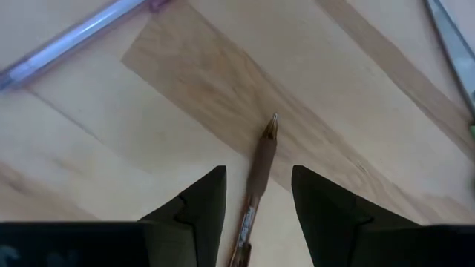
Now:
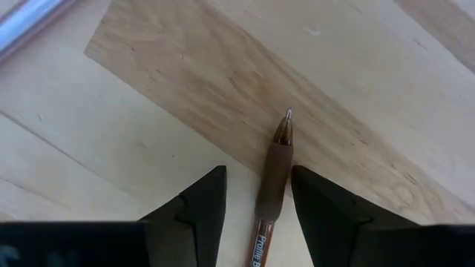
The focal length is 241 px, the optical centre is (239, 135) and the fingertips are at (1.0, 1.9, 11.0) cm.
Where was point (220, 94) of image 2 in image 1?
[224, 99]
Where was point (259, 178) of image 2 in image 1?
[250, 162]
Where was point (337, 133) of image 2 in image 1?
[309, 132]
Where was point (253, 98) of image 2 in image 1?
[249, 103]
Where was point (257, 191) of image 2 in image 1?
[248, 173]
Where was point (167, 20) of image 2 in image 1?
[187, 41]
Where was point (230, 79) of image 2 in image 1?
[233, 88]
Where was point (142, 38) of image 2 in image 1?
[167, 52]
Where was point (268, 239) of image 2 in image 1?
[255, 208]
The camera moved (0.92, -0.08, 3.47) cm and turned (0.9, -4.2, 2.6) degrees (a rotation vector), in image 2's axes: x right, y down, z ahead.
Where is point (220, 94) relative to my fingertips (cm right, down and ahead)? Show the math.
In image 1: (224, 99)
Lens distortion: small
With the camera's turn undone = (224, 99) rotated by (-0.9, 4.2, -2.6) degrees = (240, 103)
Parallax in x = 240 - 220 = 20 px
Pixels from centre = 240 - 239 = 1 px
Depth = (focal length * move right - pixels from centre * move ahead) / parallax = (241 * 0.92 - 1 * 3.47) / 20 = (221.72 - 3.47) / 20 = 218.25 / 20 = 10.9 cm
Right of the camera = (x - centre x) * depth / focal length = (220 - 239) * 10.9 / 241 = -0.9 cm
Down from the camera = (y - centre y) * depth / focal length = (94 - 135) * 10.9 / 241 = -1.9 cm
From the fingertips = (right, down, depth) - fingertips = (-0.9, -1.9, 10.9) - (1.0, 1.9, 11.0) = (-1.9, -3.8, -0.1) cm
Is that point where the fingertips would close? no
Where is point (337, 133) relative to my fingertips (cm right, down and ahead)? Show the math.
In image 1: (309, 132)
Lens distortion: small
With the camera's turn undone = (309, 132) rotated by (-0.9, 4.2, -2.6) degrees = (328, 132)
Parallax in x = 328 - 337 = -9 px, too small to triangulate
Estimated depth ≈ 10.9 cm
Right of the camera = (x - centre x) * depth / focal length = (337 - 239) * 10.9 / 241 = 4.4 cm
Down from the camera = (y - centre y) * depth / focal length = (133 - 135) * 10.9 / 241 = -0.1 cm
From the fingertips = (right, down, depth) - fingertips = (4.4, -0.1, 10.9) - (1.0, 1.9, 11.0) = (3.4, -2.0, -0.1) cm
Is that point where the fingertips would close? no
